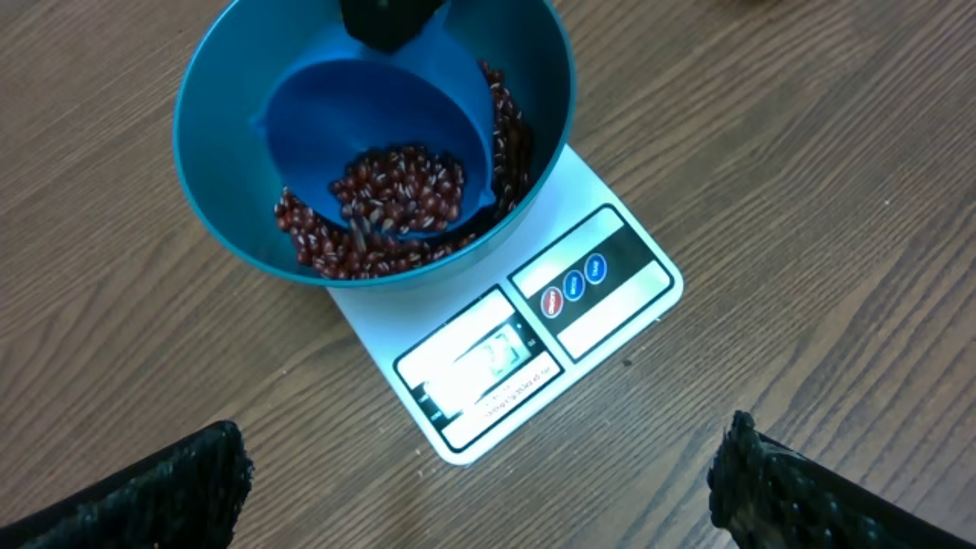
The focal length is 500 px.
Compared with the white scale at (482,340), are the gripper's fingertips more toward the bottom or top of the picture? The gripper's fingertips are nearer the bottom of the picture than the white scale at (482,340).
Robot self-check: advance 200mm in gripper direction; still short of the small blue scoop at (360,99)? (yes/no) no
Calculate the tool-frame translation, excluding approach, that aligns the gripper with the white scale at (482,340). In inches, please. Shift 0.1in left and 2.7in down.
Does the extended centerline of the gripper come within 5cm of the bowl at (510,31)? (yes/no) no
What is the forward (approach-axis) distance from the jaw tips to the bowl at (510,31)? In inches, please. Roughly 7.7in.
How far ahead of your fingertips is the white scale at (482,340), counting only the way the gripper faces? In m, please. 0.141m in the pointing direction.
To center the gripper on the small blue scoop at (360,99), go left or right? Left, judging by the image.
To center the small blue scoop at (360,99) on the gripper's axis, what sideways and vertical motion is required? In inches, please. Go 1.8in left and 2.0in up.
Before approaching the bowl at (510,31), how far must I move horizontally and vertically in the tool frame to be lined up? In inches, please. Move 0.4in right and 2.9in up.
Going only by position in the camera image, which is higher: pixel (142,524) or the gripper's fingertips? The gripper's fingertips are higher in the camera image.
